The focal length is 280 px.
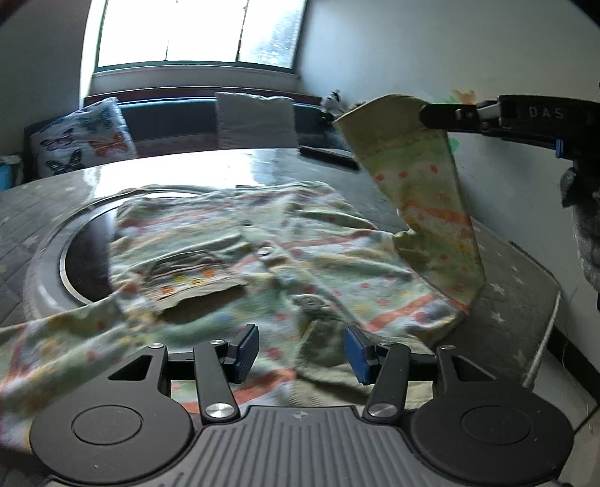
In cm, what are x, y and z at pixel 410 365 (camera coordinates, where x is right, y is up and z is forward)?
(3.8, -3.5, 8.8)

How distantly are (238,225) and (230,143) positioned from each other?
1663mm

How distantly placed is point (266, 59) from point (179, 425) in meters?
3.187

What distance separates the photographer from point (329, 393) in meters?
0.164

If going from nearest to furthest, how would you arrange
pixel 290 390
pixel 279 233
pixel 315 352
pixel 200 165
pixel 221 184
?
1. pixel 290 390
2. pixel 315 352
3. pixel 279 233
4. pixel 221 184
5. pixel 200 165

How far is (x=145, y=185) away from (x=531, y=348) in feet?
1.947

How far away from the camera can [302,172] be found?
0.553 m

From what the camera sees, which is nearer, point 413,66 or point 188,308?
point 188,308

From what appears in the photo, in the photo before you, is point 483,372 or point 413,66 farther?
point 413,66

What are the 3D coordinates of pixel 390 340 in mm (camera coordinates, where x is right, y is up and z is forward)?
(69, -60, 206)

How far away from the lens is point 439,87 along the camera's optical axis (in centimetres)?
142.1

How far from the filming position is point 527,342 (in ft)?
0.784

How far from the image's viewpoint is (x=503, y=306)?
0.953 ft

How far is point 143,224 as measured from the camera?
301mm

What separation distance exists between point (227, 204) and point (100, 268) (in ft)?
0.643

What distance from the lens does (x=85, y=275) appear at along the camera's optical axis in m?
0.219

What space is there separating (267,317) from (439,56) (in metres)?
2.055

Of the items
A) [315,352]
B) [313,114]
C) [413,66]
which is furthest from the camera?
[313,114]

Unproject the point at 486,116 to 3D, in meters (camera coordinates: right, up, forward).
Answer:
(0.114, 0.091, 0.126)

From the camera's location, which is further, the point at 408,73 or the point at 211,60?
the point at 211,60

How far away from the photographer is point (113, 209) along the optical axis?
1.065 feet

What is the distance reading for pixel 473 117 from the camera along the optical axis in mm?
139

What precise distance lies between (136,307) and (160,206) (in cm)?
19.5
